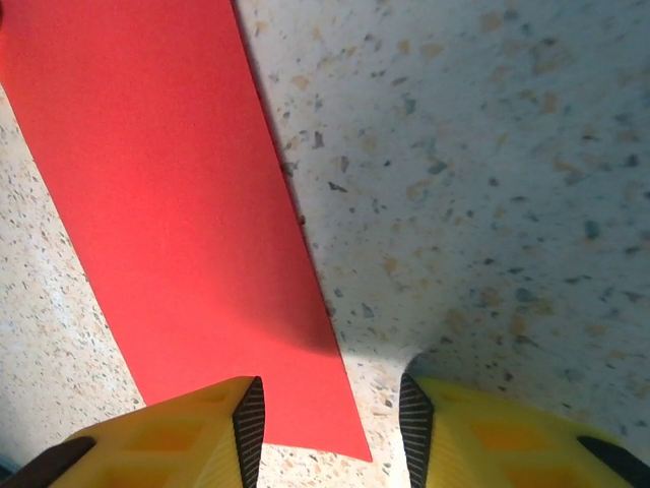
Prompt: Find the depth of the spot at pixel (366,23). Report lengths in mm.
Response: 67 millimeters

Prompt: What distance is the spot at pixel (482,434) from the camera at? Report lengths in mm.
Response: 69 millimeters

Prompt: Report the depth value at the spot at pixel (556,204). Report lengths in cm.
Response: 6.3 centimeters

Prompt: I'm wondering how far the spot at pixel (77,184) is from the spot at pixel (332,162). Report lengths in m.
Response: 0.097 meters

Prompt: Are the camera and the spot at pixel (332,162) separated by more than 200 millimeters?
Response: no

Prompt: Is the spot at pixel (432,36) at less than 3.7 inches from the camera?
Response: yes

